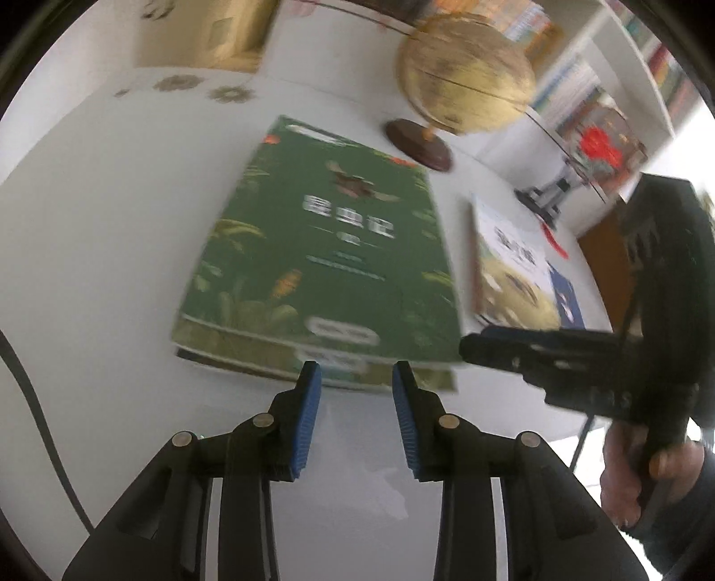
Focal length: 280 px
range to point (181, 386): 5 inches
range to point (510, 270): 12 inches
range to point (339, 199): 8 inches
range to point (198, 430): 5 inches
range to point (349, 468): 6 inches
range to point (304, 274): 6 inches
